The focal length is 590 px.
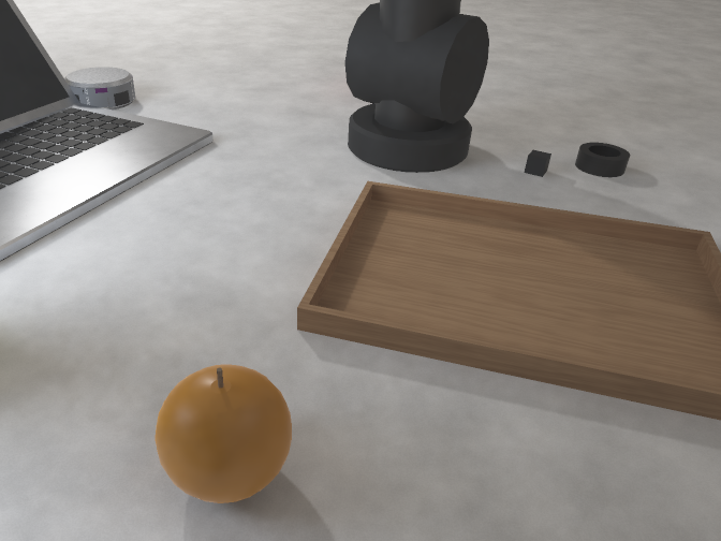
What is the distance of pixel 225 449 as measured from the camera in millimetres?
251

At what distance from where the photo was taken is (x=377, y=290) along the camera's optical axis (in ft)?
1.433

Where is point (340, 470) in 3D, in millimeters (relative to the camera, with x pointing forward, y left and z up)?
(305, 10, -103)

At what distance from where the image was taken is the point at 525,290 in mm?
450

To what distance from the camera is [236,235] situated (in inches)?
19.51

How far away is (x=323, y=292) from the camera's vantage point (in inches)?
16.89

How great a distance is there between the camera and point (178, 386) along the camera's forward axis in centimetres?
27.2

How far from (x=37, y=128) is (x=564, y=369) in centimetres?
59.6

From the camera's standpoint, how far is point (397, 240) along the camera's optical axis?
499 mm

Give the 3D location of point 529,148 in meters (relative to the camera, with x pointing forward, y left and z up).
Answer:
(0.700, -0.193, 0.140)

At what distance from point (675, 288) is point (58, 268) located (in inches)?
18.38

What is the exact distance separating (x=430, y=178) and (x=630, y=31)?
937 millimetres

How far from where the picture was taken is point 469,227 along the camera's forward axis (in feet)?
1.728

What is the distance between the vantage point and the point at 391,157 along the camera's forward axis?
2.021 feet

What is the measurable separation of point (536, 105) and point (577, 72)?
0.711 ft

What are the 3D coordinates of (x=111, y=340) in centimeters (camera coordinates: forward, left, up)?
(37.4, 16.2, -4.6)
